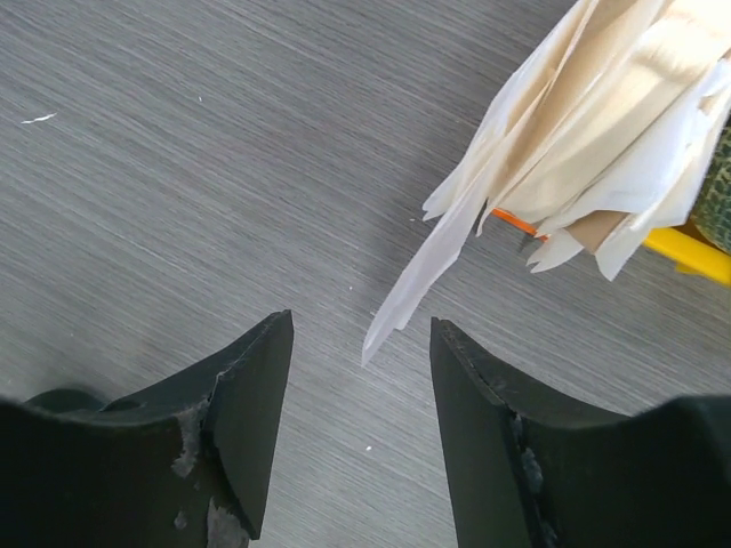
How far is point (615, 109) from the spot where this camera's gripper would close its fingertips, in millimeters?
131

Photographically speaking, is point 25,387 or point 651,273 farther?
point 25,387

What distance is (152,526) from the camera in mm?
60

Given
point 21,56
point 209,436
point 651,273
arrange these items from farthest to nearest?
point 21,56, point 651,273, point 209,436

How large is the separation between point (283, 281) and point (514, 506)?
0.237 m

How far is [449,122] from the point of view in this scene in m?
0.268

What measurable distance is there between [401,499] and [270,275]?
0.173 m

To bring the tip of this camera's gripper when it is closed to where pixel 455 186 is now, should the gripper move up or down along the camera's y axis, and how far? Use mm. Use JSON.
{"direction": "up", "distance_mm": 50}

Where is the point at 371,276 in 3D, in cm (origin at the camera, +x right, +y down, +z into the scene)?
(0.3, 0.2, 28.4)

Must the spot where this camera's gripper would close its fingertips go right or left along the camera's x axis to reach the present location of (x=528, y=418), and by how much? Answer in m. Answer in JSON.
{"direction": "right", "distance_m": 0.026}

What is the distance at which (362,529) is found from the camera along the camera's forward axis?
30.4cm

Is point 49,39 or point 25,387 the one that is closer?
point 49,39

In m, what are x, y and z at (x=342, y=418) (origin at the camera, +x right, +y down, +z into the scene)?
(-0.017, 0.096, 0.296)

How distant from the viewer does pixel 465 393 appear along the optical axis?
0.308 feet

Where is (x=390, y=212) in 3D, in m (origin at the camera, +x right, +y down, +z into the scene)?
(0.014, -0.038, 0.278)

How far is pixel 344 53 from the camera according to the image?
270mm

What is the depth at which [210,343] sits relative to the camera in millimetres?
299

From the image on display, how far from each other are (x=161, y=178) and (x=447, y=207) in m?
0.206

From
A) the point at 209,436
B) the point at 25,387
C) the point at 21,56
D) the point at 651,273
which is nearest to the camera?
the point at 209,436

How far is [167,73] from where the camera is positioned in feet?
0.924

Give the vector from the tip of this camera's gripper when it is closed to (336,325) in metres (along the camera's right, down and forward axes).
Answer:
(-0.017, 0.016, 0.140)

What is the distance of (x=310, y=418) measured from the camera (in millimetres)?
298

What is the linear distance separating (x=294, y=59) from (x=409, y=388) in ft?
0.717

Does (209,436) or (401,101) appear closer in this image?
(209,436)

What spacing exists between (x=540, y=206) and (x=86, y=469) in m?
0.227

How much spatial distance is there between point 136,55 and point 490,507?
12.63 inches

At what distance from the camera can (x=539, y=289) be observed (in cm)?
27.4
